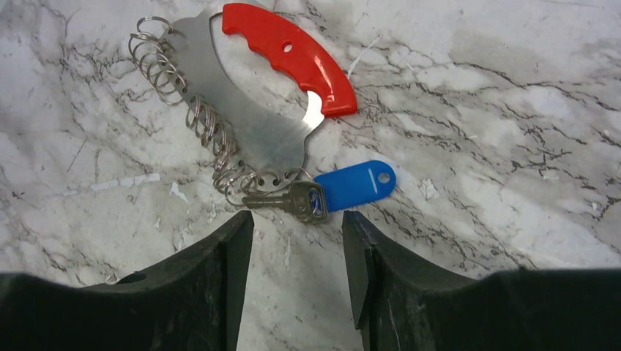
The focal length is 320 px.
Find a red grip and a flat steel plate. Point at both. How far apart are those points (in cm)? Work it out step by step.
Red grip: at (289, 55), depth ≈ 19.3 cm
Flat steel plate: at (249, 124), depth ≈ 20.0 cm
Difference across the image ≈ 4.9 cm
Depth difference = 20.0 - 19.3 = 0.7 cm
Straight-line distance = sqrt(difference across the image^2 + depth difference^2) = sqrt(4.9^2 + 0.7^2) = 4.9 cm
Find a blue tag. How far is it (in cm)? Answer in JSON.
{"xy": [355, 186], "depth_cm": 17.0}
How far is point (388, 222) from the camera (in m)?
0.170
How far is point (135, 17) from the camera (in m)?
0.242
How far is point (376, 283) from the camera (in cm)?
8.5
